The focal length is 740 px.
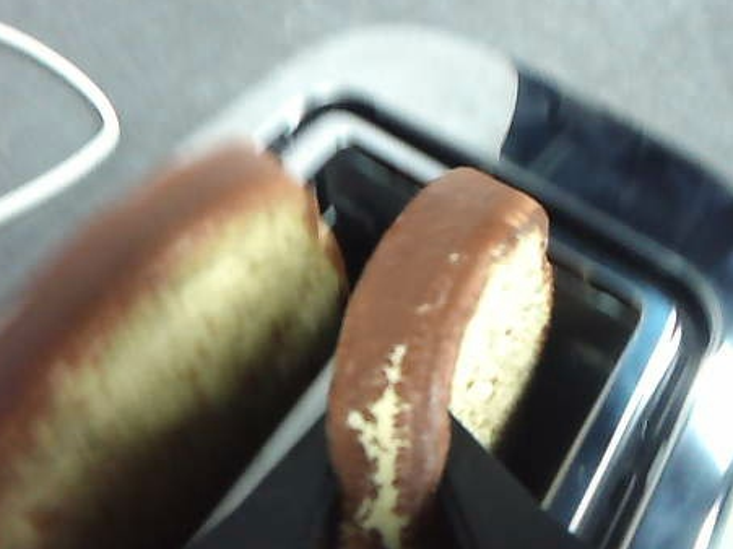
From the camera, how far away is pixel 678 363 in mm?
169

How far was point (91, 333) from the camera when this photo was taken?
0.122 metres

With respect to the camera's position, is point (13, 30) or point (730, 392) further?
point (13, 30)

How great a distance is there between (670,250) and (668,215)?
0.011 metres

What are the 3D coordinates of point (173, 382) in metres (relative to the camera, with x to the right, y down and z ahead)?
(-0.037, 0.021, 0.145)

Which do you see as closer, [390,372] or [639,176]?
[390,372]

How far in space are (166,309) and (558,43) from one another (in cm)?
43.5

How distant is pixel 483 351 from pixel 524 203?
26 mm

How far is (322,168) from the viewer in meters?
0.199

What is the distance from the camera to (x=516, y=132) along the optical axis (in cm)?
20.2

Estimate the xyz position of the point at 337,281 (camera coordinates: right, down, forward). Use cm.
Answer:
(-0.7, 0.2, 18.7)

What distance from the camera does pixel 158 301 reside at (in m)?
0.130

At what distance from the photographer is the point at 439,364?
0.087 meters

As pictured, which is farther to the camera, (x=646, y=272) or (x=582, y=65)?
(x=582, y=65)

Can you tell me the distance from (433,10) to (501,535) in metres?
0.484

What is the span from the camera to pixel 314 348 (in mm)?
188

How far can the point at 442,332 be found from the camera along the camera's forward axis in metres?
0.088

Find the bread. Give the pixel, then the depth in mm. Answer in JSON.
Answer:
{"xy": [442, 353], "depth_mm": 88}
